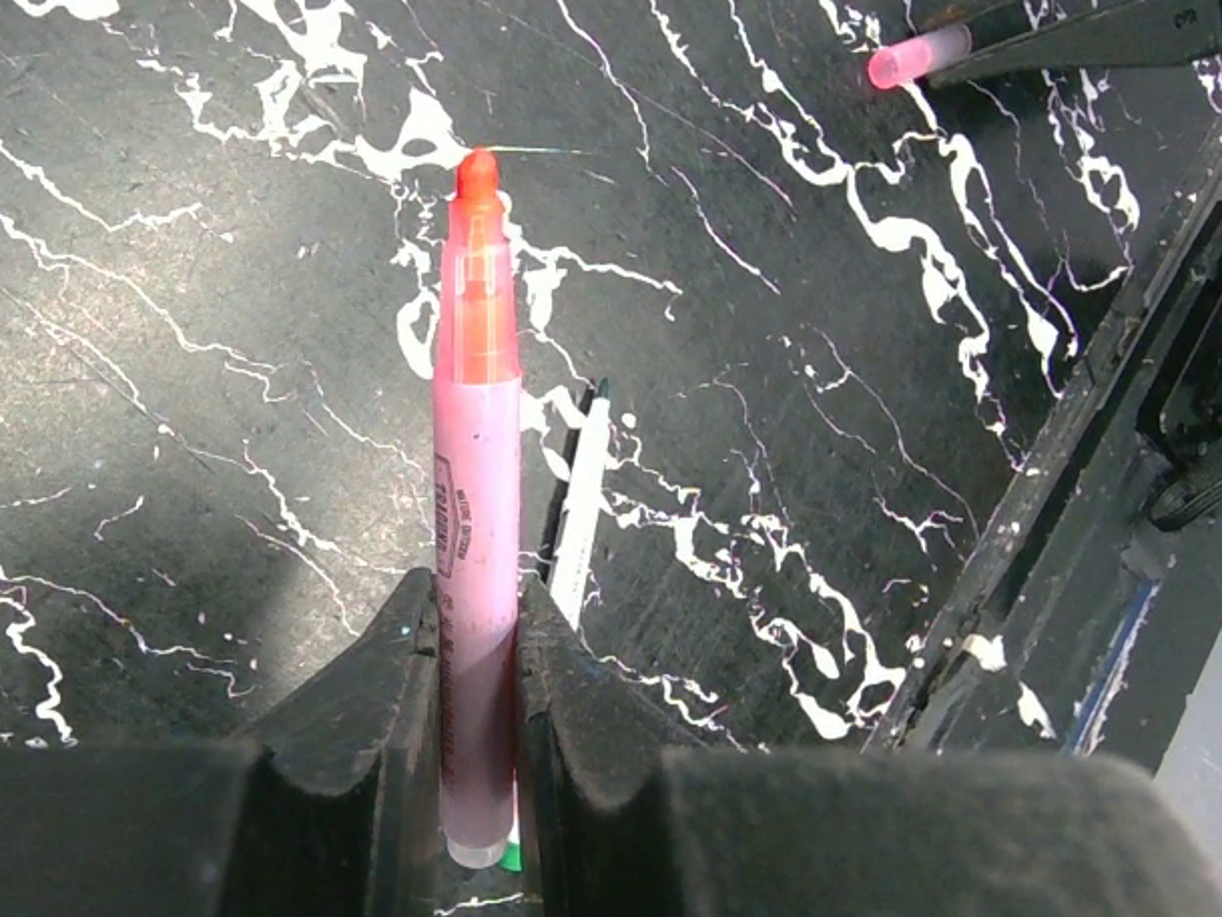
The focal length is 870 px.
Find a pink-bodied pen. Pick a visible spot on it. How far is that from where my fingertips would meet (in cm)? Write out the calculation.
Where the fingertips would meet: pixel (478, 593), depth ≈ 14.9 cm
Pink-bodied pen: pixel (476, 444), depth ≈ 10.3 cm
Forward = object depth - fingertip depth = 10.3 - 14.9 = -4.6 cm
Right of the fingertips ≈ 0.1 cm
Down from the fingertips ≈ -2.3 cm
Straight-line distance = sqrt(forward^2 + right^2 + down^2) = sqrt((-4.6)^2 + 0.1^2 + (-2.3)^2) = 5.1 cm
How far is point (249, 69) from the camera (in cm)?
20.6
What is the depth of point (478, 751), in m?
0.116
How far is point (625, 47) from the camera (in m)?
0.251
